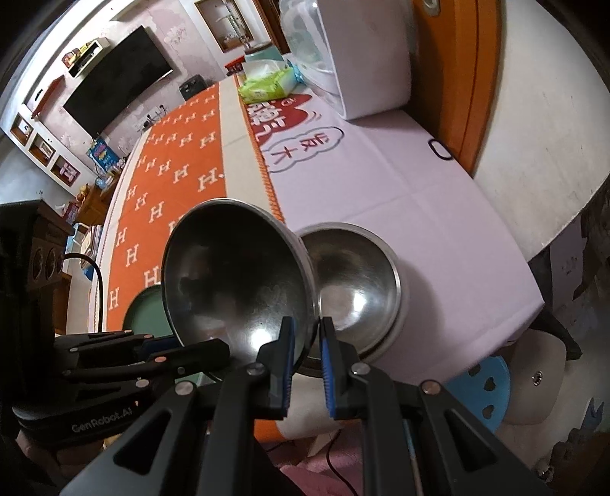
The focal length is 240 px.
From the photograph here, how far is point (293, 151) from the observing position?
0.379 metres

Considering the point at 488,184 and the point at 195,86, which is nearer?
the point at 488,184

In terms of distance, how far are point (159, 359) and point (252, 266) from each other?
0.300 ft

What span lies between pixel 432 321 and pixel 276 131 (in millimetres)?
438

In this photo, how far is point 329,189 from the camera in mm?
322

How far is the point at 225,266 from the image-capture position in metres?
0.166

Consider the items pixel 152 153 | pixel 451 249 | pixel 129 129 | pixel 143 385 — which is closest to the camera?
pixel 143 385

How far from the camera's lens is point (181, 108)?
0.729m

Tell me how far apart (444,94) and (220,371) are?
43.7cm

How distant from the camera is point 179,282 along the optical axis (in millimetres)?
158

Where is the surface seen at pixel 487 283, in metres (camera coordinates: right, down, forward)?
(0.211, 0.025, 0.212)

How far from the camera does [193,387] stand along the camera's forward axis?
0.211ft

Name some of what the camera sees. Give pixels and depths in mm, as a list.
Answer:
- held bowl (236,268): 167 mm

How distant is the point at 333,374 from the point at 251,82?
657 mm

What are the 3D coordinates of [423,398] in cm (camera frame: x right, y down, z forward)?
(3.9, 4.5, 6.1)

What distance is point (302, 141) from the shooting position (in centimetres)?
38.4

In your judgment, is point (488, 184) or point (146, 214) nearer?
point (488, 184)

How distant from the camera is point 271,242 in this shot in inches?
5.94
